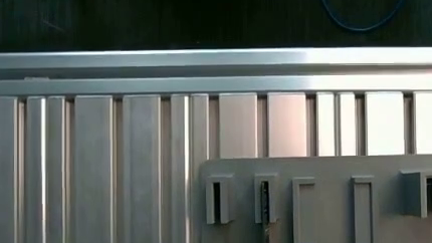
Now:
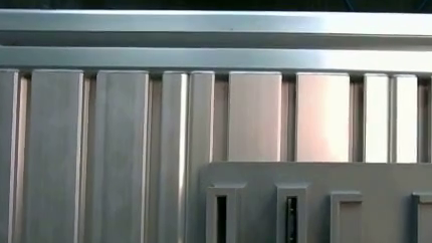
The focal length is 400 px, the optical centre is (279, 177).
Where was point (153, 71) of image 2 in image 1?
[163, 95]
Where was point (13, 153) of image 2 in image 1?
[63, 157]
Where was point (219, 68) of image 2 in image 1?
[211, 92]
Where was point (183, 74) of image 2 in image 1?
[185, 96]
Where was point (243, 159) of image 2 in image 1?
[231, 156]
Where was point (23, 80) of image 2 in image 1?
[68, 104]
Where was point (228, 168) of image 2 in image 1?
[220, 163]
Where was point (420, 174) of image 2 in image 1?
[355, 163]
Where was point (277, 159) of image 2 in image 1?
[255, 155]
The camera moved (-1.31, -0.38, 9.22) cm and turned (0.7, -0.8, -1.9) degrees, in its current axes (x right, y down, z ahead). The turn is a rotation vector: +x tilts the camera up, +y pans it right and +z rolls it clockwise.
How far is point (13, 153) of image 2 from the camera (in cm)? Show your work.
In image 1: (63, 157)
Lens distortion: small
Without the rotation = (63, 157) rotated by (-0.7, 0.8, 1.9) degrees = (71, 155)
Shift in x = 71 - 13 = 58 px
Pixels from centre = 71 - 279 = -208 px
Depth = (focal length * move right - pixels from centre * move ahead) / shift = (400 * (-1.31) - (-208) * 9.22) / 58 = (-524 - (-1917.76)) / 58 = 1393.76 / 58 = 24.0 cm
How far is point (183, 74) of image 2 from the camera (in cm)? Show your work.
In image 1: (185, 96)
Lens distortion: small
Without the rotation = (185, 96) rotated by (-0.7, 0.8, 1.9) degrees = (194, 98)
Shift in y = 98 - 74 = 24 px
Pixels from centre = 98 - 177 = -79 px
Depth = (focal length * move down - pixels from centre * move ahead) / shift = (400 * (-0.38) - (-79) * 9.22) / 24 = (-152 - (-728.38)) / 24 = 576.38 / 24 = 24.0 cm
